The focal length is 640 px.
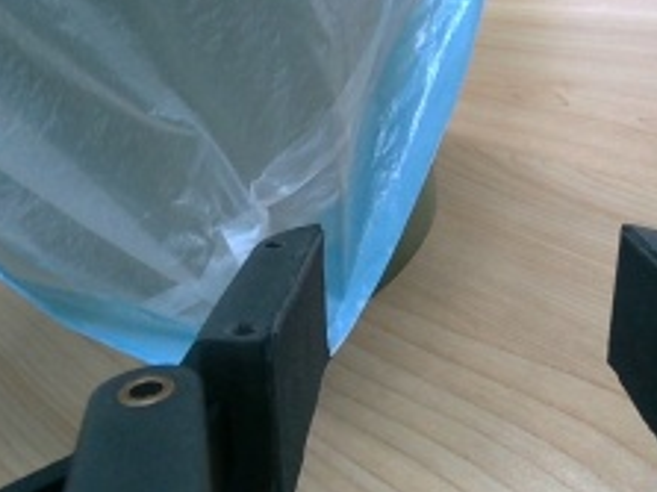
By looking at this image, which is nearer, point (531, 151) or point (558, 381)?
point (558, 381)

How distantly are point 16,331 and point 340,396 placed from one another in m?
0.161

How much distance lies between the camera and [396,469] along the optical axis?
185mm

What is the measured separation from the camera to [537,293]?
220 millimetres

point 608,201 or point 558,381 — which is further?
point 608,201

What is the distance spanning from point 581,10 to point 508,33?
5.2 centimetres

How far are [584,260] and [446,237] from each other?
57 mm

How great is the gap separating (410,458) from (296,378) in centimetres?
11.1

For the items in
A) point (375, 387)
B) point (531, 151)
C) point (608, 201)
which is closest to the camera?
point (375, 387)

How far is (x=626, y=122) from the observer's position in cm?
28.2

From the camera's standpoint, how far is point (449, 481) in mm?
177

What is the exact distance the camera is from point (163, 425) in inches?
2.64

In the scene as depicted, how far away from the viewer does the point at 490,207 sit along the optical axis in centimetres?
26.4

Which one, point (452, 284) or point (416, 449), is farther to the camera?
point (452, 284)

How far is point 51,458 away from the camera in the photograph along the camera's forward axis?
231 mm

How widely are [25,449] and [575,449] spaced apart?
0.186 meters

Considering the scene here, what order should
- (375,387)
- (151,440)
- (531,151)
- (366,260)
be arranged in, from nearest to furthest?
(151,440) → (366,260) → (375,387) → (531,151)

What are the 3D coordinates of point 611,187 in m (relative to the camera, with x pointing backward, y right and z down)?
(-0.251, 0.117, -0.024)

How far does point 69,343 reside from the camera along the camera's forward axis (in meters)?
0.277

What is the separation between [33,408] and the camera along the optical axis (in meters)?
0.253

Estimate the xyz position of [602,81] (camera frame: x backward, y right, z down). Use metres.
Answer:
(-0.316, 0.142, -0.086)

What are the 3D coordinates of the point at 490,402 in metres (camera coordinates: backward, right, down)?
(-0.192, 0.050, 0.048)
